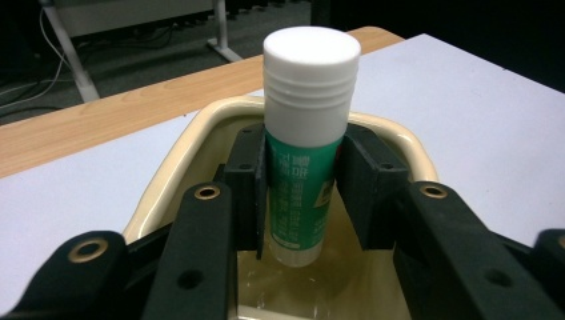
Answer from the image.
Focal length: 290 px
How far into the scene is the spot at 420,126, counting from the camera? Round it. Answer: approx. 29 cm
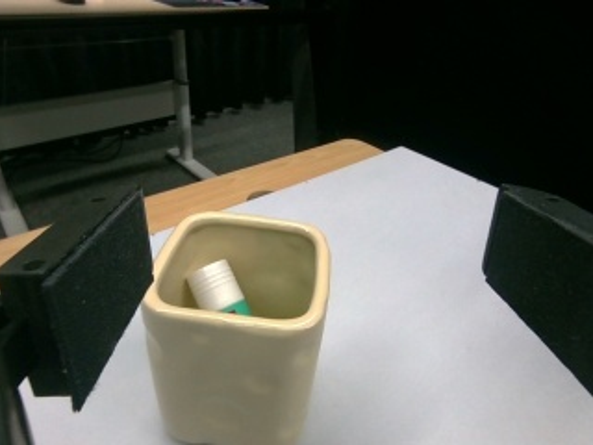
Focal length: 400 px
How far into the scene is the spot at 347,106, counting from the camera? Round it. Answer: approx. 140 cm
